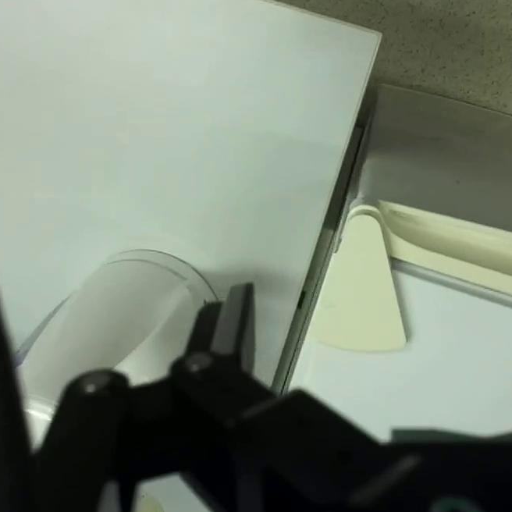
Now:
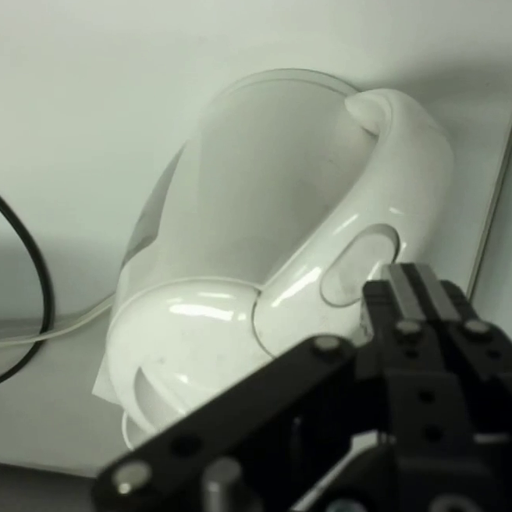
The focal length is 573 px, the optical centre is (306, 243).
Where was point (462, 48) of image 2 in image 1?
[264, 264]
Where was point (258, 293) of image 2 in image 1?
hidden
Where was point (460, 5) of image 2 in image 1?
[264, 240]
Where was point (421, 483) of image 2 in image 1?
on the gripper
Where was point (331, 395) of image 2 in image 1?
on the gripper
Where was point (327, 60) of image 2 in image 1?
[183, 252]
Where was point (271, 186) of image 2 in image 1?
[95, 345]
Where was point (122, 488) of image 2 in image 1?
on the gripper
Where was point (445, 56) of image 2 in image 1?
[254, 266]
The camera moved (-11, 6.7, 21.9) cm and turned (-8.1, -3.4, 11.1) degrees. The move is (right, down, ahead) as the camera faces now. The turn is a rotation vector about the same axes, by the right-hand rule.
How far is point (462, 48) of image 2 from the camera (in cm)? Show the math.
Match in image 1: (264, 264)
Lens distortion: small
Without the rotation = (264, 264) rotated by (8.1, 3.4, -11.1) degrees = (295, 188)
Parallax in x = 295 - 462 = -167 px
Pixels from centre = 295 - 306 = -11 px
Depth = (focal length · move right - pixels from centre · move ahead) / parallax = (573 · (-11) - (-11) · 21.9) / (-167) = (-6303 - (-240.9)) / (-167) = -6062.1 / (-167) = 36.3 cm
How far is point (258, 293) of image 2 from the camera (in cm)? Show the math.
Match in image 1: hidden, so can't triangulate
Depth by eye ≈ 19.9 cm
